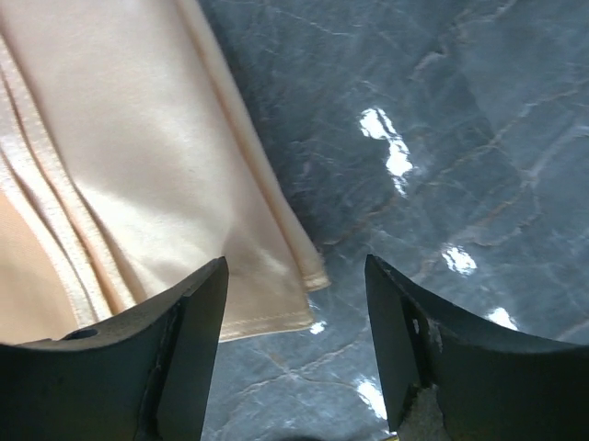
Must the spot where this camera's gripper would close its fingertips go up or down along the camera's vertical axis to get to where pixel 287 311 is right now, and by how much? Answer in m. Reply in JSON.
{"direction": "down", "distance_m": 0.018}

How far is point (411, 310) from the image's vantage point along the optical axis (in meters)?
0.096

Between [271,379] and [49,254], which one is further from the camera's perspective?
[271,379]

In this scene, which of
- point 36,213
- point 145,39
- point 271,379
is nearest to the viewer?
point 145,39

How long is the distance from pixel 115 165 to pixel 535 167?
17.1 cm

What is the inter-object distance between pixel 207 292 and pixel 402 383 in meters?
0.066

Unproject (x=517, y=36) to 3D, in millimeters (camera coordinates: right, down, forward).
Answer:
(80, -69, 132)

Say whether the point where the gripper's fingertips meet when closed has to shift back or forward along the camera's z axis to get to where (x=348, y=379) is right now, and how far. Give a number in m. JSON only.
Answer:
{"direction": "forward", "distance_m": 0.031}

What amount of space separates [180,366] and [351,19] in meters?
0.130

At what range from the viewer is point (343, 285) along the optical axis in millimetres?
165

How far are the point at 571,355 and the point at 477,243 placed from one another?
12.5cm

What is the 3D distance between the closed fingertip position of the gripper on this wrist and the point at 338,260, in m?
0.023

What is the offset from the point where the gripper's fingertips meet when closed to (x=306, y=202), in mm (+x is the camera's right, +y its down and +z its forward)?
(4, -27, 5)

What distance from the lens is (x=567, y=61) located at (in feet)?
0.437

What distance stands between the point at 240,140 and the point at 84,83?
0.067m

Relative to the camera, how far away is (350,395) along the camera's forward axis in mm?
183

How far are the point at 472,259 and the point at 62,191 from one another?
0.583 ft

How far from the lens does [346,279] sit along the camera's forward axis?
6.47 inches

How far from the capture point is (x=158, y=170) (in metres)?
0.144

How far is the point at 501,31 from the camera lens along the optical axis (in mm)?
131

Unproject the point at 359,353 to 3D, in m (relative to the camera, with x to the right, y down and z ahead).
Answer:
(0.029, 0.064, 0.176)

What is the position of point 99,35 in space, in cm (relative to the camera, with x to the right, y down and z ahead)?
(-7.7, -7.2, 13.7)

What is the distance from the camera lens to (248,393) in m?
0.186

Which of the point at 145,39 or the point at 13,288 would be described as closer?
the point at 145,39

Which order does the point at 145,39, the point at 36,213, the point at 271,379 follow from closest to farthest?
the point at 145,39, the point at 36,213, the point at 271,379

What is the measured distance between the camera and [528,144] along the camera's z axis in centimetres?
14.3

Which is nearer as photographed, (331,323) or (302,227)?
(302,227)
